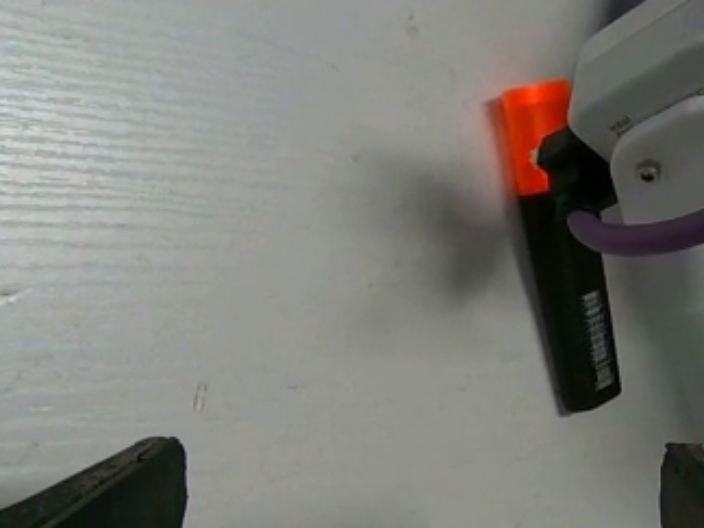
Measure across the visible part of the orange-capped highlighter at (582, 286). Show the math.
Real span: about 10.3 cm
Edge pixels: (540, 83), (606, 400)
Apparent span = sqrt((606 - 540)^2 + (400 - 83)^2) = 324 px
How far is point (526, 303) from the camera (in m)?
0.276
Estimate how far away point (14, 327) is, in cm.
18.0
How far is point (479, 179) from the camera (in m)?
0.262
